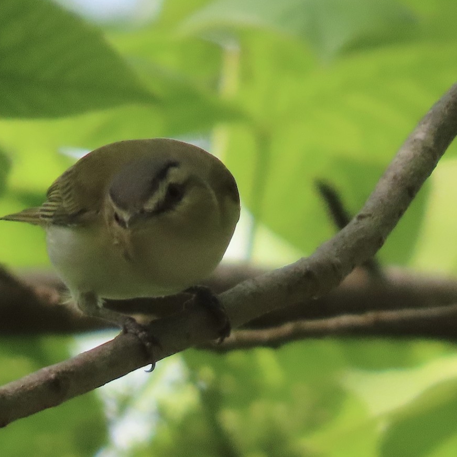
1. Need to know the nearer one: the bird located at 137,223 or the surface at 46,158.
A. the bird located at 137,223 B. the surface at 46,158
A
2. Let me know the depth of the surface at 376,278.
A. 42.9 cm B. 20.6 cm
A
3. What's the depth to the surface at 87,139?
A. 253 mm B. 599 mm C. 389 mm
C
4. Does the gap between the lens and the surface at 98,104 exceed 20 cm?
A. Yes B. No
A
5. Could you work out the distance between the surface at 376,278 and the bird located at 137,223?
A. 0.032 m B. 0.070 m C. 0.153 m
C
